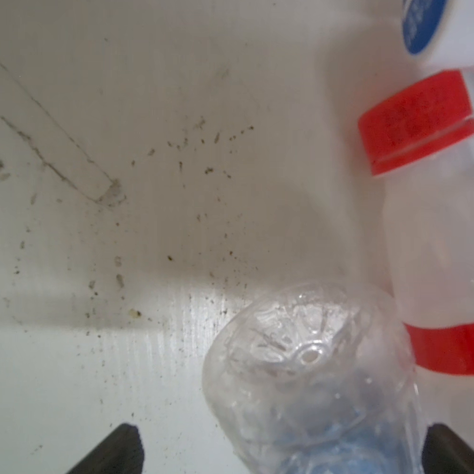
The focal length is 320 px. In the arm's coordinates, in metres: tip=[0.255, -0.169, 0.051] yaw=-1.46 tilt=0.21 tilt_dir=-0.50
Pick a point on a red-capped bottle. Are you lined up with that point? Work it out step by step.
Red-capped bottle: pixel (464, 274)
Where the gripper would land: (272, 364)
Error right in the image ≈ 0.050 m
Error up in the image ≈ 0.047 m
Image right, in the arm's axes = (cos(yaw), sin(yaw)) = (cos(-1.46), sin(-1.46)) = (0.111, -0.994)
Image up, in the arm's axes = (-sin(yaw), cos(yaw)) = (0.994, 0.111)
Move = error right · image right + error up · image up = 0.050 · (0.111, -0.994) + 0.047 · (0.994, 0.111) = (0.052, -0.044) m
Goal = tip + move = (0.255, -0.169) + (0.052, -0.044) = (0.307, -0.213) m
Length of the move = √(0.052² + (-0.044)²) = 0.068 m
Lined up (within 0.02 m)? 0.068 ≥ 0.02, so no
